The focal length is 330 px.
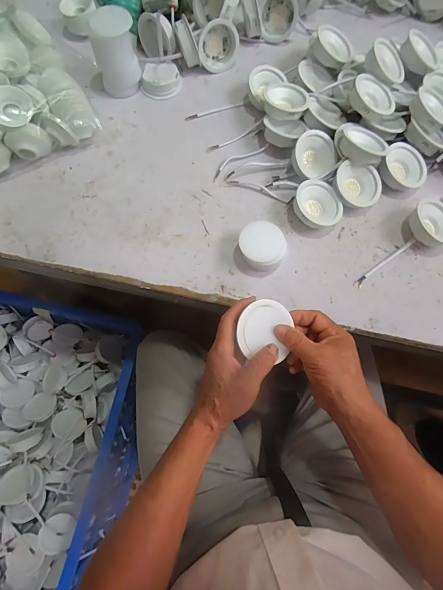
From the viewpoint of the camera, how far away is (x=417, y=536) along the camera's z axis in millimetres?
311

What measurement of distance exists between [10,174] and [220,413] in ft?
1.566

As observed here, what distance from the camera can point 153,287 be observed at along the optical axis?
0.451m

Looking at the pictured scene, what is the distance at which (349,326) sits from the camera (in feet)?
1.417

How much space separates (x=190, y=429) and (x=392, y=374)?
100.4 cm

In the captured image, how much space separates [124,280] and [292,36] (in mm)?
546

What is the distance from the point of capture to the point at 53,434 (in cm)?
72.7

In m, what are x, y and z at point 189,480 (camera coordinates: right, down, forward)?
(-0.032, 0.182, 0.323)

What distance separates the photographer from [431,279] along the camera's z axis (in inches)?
17.93

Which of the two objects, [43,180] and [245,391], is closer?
[245,391]

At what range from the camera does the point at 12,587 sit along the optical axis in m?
0.655

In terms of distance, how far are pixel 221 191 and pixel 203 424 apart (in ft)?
1.090

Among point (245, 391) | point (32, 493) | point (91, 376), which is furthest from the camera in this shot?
point (91, 376)

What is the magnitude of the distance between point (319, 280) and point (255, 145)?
244mm

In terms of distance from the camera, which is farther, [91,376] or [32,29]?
[91,376]

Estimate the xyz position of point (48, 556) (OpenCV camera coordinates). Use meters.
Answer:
(-0.347, 0.526, 0.663)

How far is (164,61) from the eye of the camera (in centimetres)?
55.0

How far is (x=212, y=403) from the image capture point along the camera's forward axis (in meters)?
0.333

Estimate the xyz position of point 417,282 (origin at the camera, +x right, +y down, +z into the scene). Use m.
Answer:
(0.268, -0.017, 0.451)

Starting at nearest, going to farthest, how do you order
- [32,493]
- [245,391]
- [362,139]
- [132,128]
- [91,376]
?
[245,391]
[362,139]
[132,128]
[32,493]
[91,376]

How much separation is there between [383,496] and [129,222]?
455 mm

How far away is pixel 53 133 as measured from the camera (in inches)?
18.98

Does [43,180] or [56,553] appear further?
[56,553]
